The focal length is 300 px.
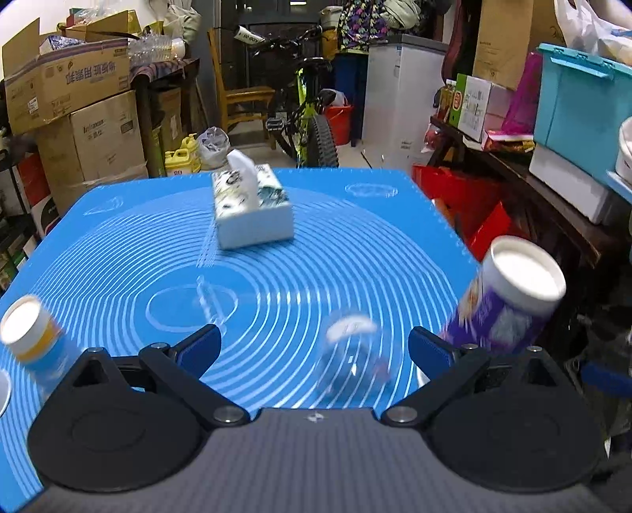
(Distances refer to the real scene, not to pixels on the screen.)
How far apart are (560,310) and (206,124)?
2100 millimetres

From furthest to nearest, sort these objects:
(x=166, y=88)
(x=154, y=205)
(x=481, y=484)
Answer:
(x=166, y=88), (x=154, y=205), (x=481, y=484)

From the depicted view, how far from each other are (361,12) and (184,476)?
2.12 metres

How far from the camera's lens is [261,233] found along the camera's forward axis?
1.090 ft

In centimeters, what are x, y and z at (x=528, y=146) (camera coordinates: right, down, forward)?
(58.5, -30.6, 61.6)

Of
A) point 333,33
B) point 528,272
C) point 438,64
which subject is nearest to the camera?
point 528,272

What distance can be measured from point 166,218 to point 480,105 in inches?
35.61

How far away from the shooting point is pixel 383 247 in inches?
13.60

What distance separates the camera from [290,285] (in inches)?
11.49

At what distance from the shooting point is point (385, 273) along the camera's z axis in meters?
0.31

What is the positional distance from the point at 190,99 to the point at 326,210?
1627 millimetres

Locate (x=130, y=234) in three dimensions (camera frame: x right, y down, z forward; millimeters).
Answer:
(-262, -32, 354)

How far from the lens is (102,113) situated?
2.349 feet

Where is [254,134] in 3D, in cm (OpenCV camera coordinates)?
(-49.6, -98.0, 218.0)

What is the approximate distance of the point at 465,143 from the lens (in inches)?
29.30

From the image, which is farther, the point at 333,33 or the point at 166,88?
the point at 333,33

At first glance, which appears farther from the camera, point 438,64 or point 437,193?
point 438,64

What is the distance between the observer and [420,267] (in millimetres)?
318

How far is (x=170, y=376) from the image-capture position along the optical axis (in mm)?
72

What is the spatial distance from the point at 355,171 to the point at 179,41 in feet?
4.64

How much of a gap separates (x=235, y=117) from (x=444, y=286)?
2.00 m

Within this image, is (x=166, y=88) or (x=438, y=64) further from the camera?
(x=166, y=88)

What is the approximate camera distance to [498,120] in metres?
0.70
